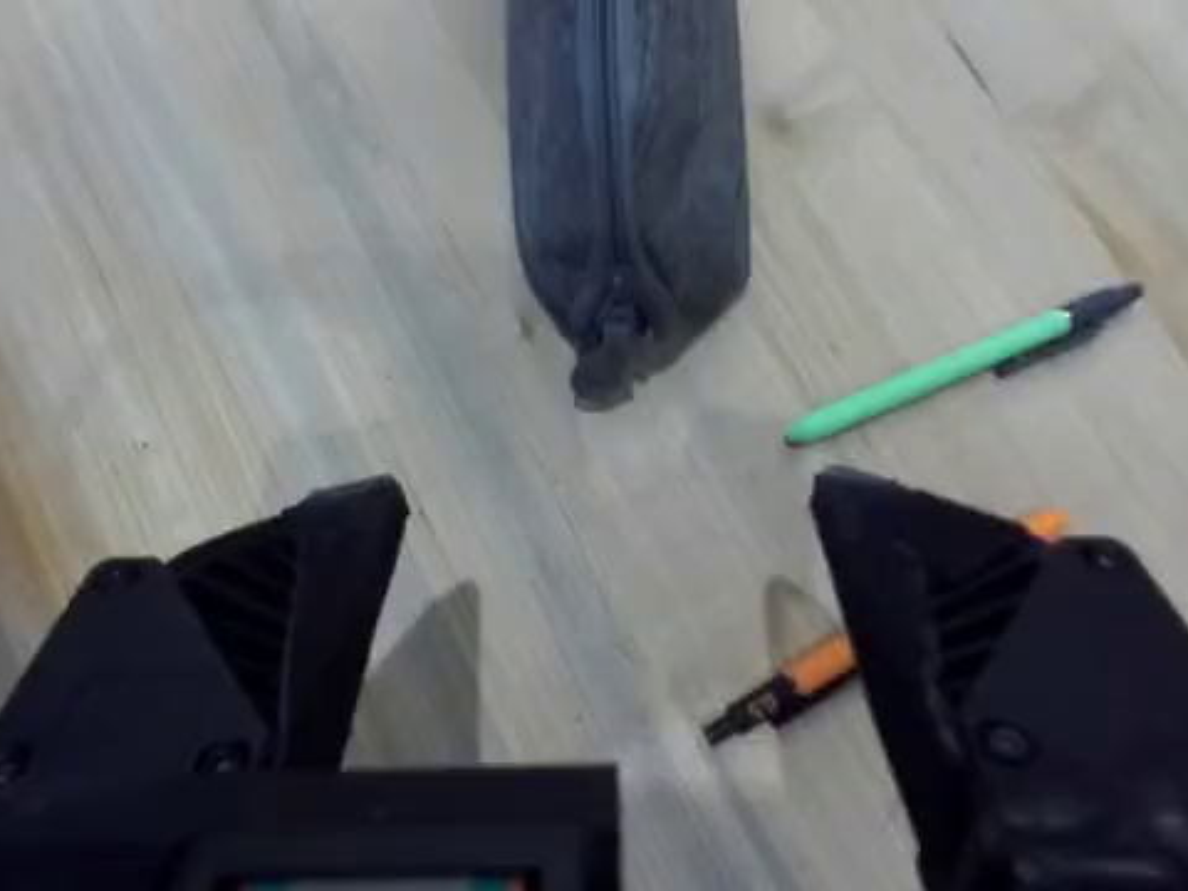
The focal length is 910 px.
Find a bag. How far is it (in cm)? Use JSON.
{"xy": [629, 144], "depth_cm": 25.7}
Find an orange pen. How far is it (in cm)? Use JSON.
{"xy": [810, 676], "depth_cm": 29.1}
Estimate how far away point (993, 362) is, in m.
0.326
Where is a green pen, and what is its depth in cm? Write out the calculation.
Position in the image: (1058, 330)
Opposite edges: (788, 445), (1141, 295)
Size in the image = sqrt((1141 - 788)^2 + (445 - 295)^2) = 384 px
True size ≈ 14.7 cm
Depth = focal length * true size / size in the image = 910 * 14.7 / 384 = 34.8 cm
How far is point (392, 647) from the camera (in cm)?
30.1
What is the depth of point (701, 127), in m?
0.282
